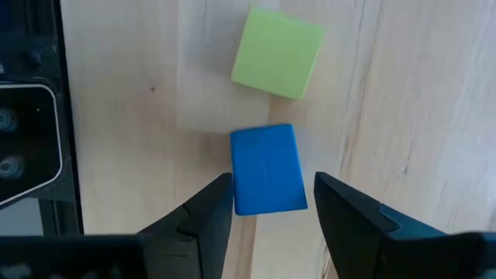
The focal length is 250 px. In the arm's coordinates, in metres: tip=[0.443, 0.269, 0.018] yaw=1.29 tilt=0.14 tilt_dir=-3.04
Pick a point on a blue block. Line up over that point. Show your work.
Blue block: pixel (266, 168)
Going straight down, the gripper lands at: (277, 182)
Gap right in the image ~ -0.005 m
Gap up in the image ~ 0.007 m
Image right, in the arm's axes = (cos(yaw), sin(yaw)) = (cos(1.29), sin(1.29)) = (0.277, 0.961)
Image up, in the arm's axes = (-sin(yaw), cos(yaw)) = (-0.961, 0.277)
Move = gap right * image right + gap up * image up = -0.005 * (0.277, 0.961) + 0.007 * (-0.961, 0.277) = (-0.008, -0.003) m
New position = tip + move = (0.443, 0.269) + (-0.008, -0.003) = (0.435, 0.266) m
Length of the move = sqrt((-0.008)**2 + (-0.003)**2) = 0.009 m
Lined up before the move (within 0.02 m)? 0.009 < 0.02, so yes
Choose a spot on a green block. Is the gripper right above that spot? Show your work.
Green block: pixel (278, 53)
Going straight down, the gripper lands at: (277, 182)
Gap right in the image ~ -0.001 m
Gap up in the image ~ 0.054 m
Image right, in the arm's axes = (cos(yaw), sin(yaw)) = (cos(1.29), sin(1.29)) = (0.277, 0.961)
Image up, in the arm's axes = (-sin(yaw), cos(yaw)) = (-0.961, 0.277)
Move = gap right * image right + gap up * image up = -0.001 * (0.277, 0.961) + 0.054 * (-0.961, 0.277) = (-0.052, 0.014) m
New position = tip + move = (0.443, 0.269) + (-0.052, 0.014) = (0.391, 0.283) m
Length of the move = sqrt((-0.052)**2 + 0.014**2) = 0.054 m
Lined up (within 0.02 m)? 0.054 >= 0.02, so no
